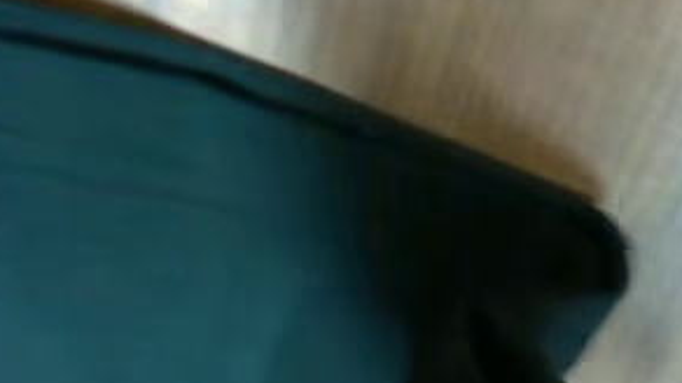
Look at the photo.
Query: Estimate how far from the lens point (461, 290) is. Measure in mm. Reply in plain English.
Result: I'd say 120 mm.
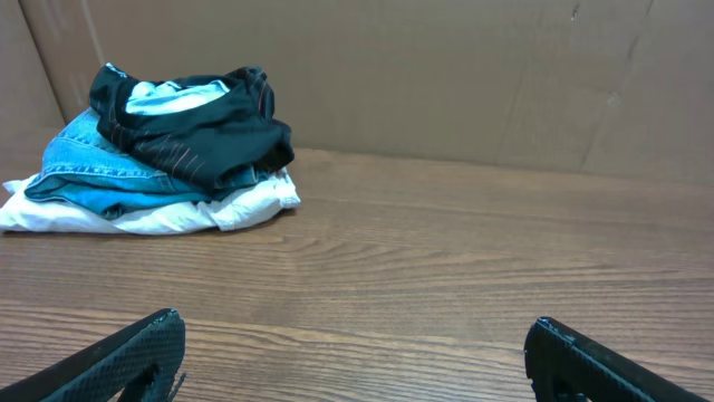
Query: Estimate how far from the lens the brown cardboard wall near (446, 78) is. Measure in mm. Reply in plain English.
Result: I'd say 556 mm.
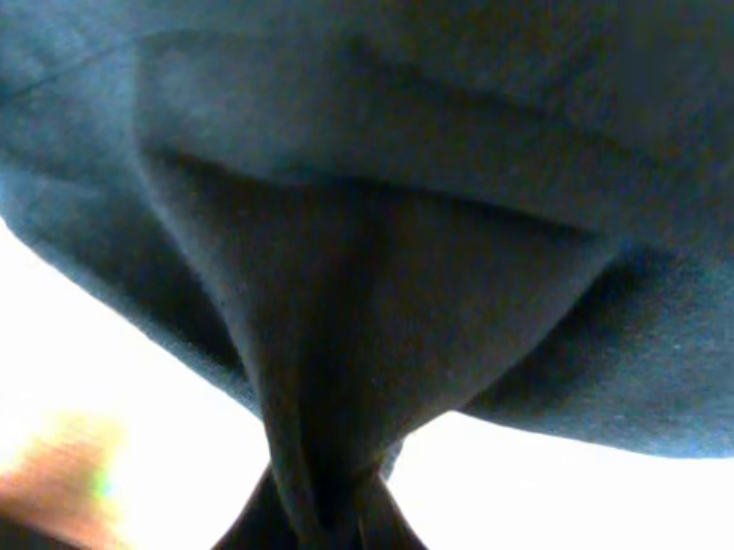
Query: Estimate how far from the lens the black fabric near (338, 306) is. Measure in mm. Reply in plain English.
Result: I'd say 115 mm.
